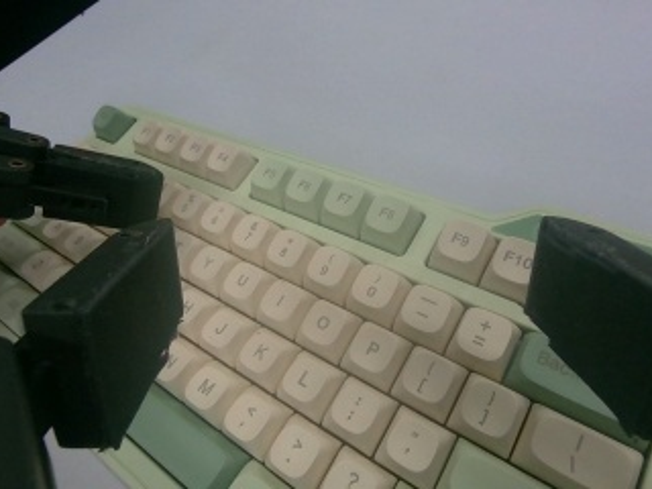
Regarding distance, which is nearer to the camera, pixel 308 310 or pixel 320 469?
pixel 320 469

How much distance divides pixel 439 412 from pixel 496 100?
0.18 meters

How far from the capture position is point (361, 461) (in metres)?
0.13

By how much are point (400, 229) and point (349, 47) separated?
0.636 ft

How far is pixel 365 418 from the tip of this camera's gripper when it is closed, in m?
0.05

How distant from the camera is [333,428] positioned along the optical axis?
0.436 feet

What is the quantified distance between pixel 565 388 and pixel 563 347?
0.04 m

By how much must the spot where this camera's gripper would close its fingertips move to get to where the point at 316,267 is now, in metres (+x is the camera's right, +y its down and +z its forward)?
(-0.011, 0.002, 0.048)

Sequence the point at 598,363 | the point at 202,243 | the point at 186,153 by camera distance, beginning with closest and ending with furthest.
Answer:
the point at 598,363 < the point at 202,243 < the point at 186,153

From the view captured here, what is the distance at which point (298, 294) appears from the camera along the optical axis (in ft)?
0.52

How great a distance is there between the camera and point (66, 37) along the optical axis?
41.9cm

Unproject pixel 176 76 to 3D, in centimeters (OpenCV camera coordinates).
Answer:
(-11.3, -12.7, 33.2)

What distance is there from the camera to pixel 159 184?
0.17 meters

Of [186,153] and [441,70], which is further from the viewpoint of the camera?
[441,70]

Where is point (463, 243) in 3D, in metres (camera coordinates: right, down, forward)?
(0.046, 0.000, 0.148)

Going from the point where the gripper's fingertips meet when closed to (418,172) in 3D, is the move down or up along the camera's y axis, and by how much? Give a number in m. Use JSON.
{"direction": "up", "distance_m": 0.043}

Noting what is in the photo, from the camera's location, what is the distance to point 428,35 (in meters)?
0.29

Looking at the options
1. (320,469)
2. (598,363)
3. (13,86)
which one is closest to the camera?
(598,363)

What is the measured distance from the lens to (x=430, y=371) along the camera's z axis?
0.13m

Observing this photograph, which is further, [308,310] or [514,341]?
[308,310]

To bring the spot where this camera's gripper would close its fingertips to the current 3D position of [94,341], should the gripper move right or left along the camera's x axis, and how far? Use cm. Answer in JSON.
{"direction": "left", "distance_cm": 4.3}

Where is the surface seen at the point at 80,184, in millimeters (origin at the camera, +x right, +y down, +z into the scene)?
(-91, -22, 162)

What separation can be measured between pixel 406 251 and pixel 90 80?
32.6 centimetres

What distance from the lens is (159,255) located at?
0.09 m

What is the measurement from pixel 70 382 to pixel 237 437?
0.265 ft

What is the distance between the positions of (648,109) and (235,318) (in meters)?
0.22

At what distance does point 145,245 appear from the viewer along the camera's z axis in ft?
0.28
